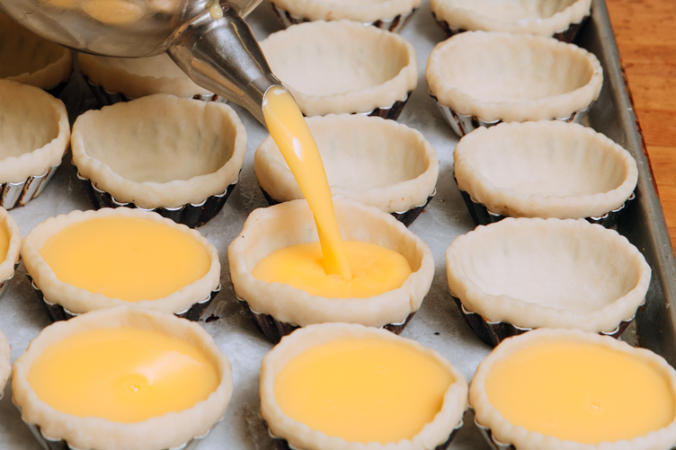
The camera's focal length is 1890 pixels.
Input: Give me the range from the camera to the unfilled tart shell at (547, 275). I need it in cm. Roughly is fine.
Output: 73 centimetres
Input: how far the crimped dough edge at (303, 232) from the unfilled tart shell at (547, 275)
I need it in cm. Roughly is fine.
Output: 9 centimetres
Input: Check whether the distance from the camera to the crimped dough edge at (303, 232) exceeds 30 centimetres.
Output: yes
